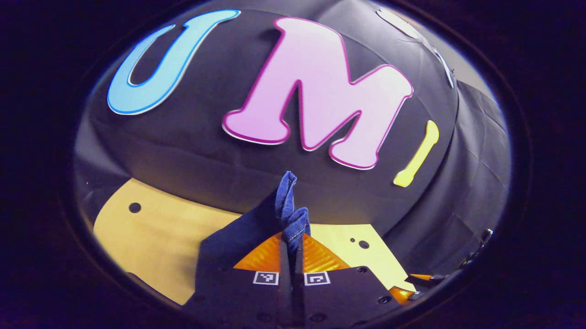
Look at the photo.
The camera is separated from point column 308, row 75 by 19 centimetres.
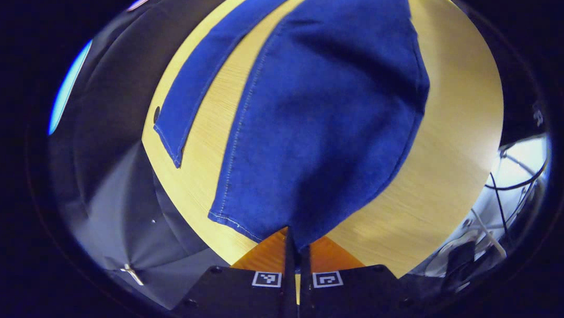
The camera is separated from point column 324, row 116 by 11 centimetres.
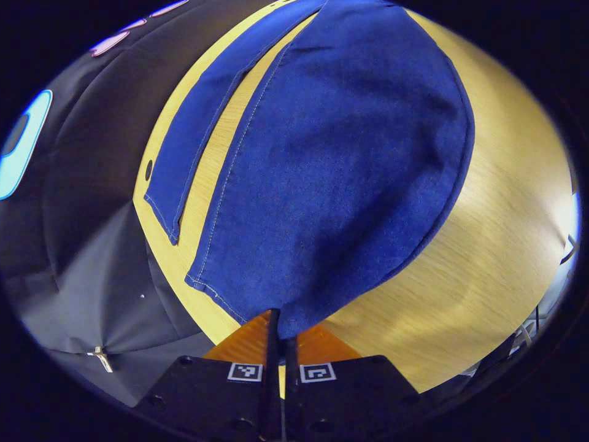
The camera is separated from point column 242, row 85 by 17 centimetres.
